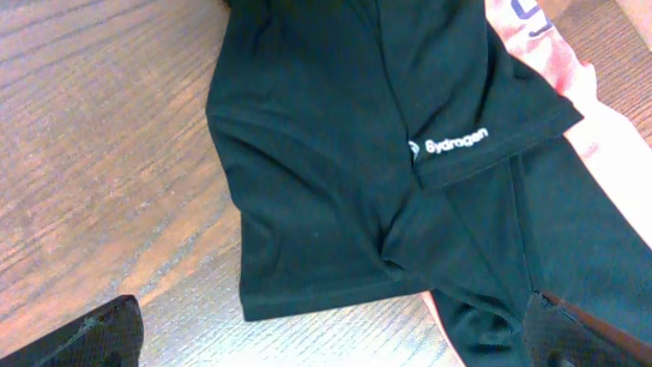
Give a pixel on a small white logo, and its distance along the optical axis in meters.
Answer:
(456, 142), 0.302 meters

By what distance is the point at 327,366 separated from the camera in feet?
0.985

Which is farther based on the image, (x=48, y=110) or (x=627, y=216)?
(x=627, y=216)

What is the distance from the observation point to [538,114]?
1.008 feet

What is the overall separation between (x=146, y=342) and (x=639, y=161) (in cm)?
43.2

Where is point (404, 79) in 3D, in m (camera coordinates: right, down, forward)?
(0.063, -0.082, 0.308)

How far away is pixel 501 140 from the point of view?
0.999 ft

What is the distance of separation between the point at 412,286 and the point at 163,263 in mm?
193

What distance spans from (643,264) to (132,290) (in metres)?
0.415

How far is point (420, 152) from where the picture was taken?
0.987ft

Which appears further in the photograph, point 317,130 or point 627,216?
point 627,216

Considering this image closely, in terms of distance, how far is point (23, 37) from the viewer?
303 mm

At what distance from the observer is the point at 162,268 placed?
297mm

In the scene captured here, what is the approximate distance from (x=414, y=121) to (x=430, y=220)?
0.078 meters

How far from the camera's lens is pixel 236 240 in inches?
11.95

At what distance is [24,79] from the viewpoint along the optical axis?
300mm

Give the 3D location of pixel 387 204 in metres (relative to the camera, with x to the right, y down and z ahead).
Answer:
(0.048, 0.016, 0.303)
